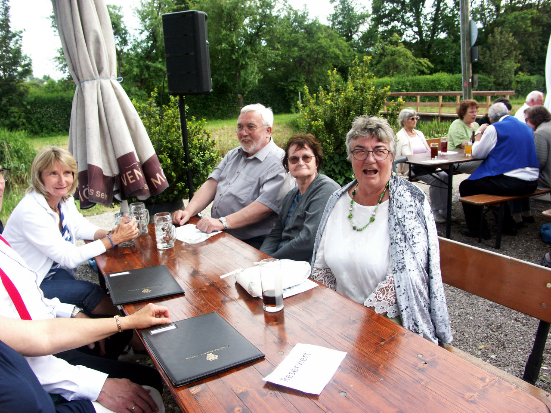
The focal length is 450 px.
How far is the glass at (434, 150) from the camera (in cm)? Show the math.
Opposite edges: (434, 142), (434, 159)
Real span ~ 18.8 cm
Apparent span = 159 - 142 = 17 px
Distance = focal length * real span / apparent span = 450 * 18.8 / 17 = 497.6 cm
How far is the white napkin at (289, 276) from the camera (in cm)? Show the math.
Opposite edges: (240, 285), (310, 264)
Real span ~ 28.7 cm
Apparent span = sqrt((310 - 240)**2 + (285 - 264)**2) = 73 px
Distance = focal length * real span / apparent span = 450 * 28.7 / 73 = 176.9 cm
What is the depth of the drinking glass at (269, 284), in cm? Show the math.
Opposite edges: (269, 258), (274, 311)
Real span ~ 17.4 cm
Apparent span = sqrt((274 - 269)**2 + (311 - 258)**2) = 53 px
Distance = focal length * real span / apparent span = 450 * 17.4 / 53 = 147.7 cm
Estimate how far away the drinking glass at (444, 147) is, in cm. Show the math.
Opposite edges: (444, 137), (444, 154)
Real span ~ 20.5 cm
Apparent span = 154 - 137 = 17 px
Distance = focal length * real span / apparent span = 450 * 20.5 / 17 = 542.6 cm
